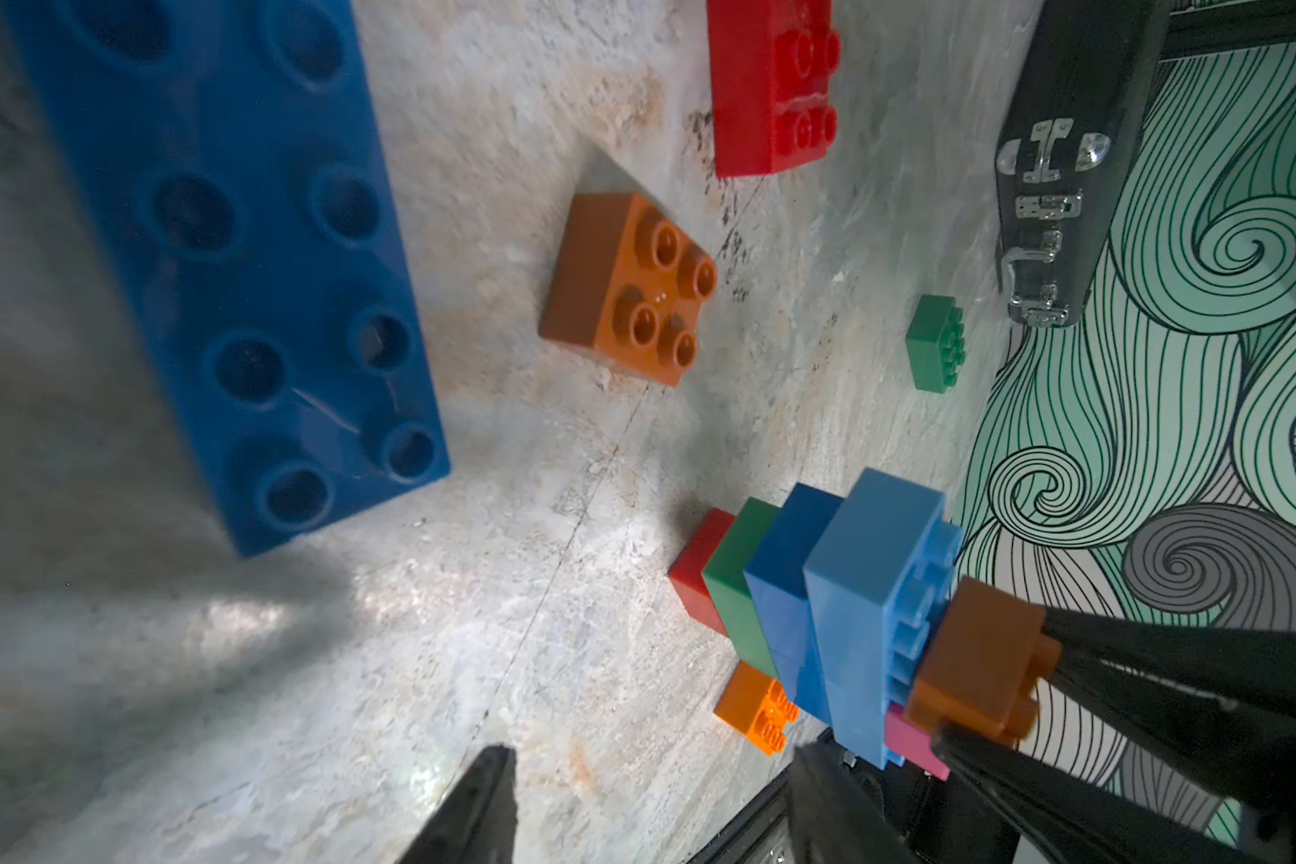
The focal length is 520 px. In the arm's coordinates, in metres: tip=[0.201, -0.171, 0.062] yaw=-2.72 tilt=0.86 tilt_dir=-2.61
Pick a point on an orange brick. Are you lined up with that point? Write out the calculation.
Orange brick: at (633, 285)
Where the gripper would land, going straight down: (479, 626)
Offset right in the picture ≈ 0.035 m
Offset up in the picture ≈ 0.075 m
Picture right, in the arm's axes = (cos(yaw), sin(yaw)) = (cos(-2.72), sin(-2.72)) = (-0.912, -0.409)
Picture up, in the arm's axes = (-sin(yaw), cos(yaw)) = (0.409, -0.912)
Move = offset right · picture right + offset up · picture up = 0.035 · (-0.912, -0.409) + 0.075 · (0.409, -0.912) = (-0.001, -0.083) m
Target = tip + move = (0.201, -0.171) + (-0.001, -0.083) = (0.200, -0.254) m
Distance to move = √((-0.001)² + (-0.083)²) = 0.083 m
Lined up (within 0.02 m)? 0.083 ≥ 0.02, so no
